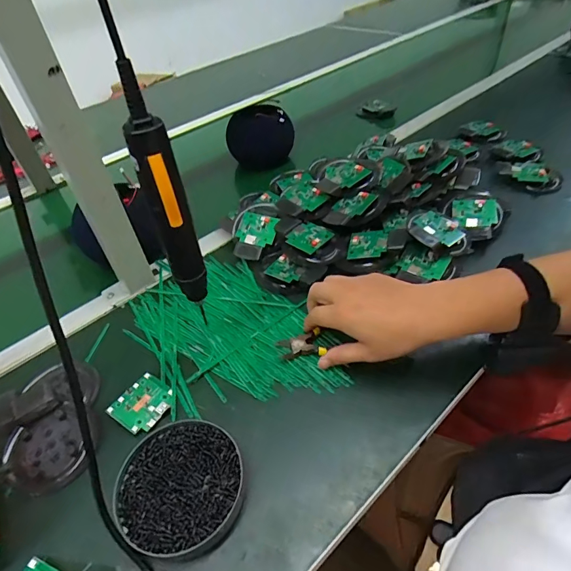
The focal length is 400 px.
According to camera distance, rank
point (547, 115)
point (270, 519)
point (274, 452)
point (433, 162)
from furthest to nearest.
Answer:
point (547, 115) → point (433, 162) → point (274, 452) → point (270, 519)

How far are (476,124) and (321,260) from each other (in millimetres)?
538

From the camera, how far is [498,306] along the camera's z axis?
37.3 cm

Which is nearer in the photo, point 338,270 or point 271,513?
point 271,513

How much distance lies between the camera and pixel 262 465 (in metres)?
0.38

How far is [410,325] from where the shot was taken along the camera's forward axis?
0.39 meters

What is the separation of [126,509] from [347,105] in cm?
95.4

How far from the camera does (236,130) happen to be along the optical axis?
2.536 feet

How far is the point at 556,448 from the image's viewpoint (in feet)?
1.54

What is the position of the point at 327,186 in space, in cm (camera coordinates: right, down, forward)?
(6.5, -15.4, 62.1)

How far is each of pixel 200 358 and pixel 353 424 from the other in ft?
0.63

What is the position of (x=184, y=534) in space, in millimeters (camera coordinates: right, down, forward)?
(-83, 204, 326)

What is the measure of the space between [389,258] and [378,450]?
0.25 metres

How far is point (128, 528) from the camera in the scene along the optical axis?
335 millimetres

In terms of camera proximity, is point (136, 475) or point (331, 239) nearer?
point (136, 475)

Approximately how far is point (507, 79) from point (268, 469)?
1.20 m

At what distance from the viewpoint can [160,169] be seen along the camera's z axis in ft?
1.00

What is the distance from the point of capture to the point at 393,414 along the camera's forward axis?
40.5cm

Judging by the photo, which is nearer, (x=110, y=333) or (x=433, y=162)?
(x=110, y=333)

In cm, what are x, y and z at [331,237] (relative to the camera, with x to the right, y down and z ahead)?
(6.5, -6.9, 56.7)

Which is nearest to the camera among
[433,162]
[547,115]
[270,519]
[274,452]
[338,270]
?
[270,519]

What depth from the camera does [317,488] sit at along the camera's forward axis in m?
0.36

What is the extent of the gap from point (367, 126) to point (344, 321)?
2.366ft
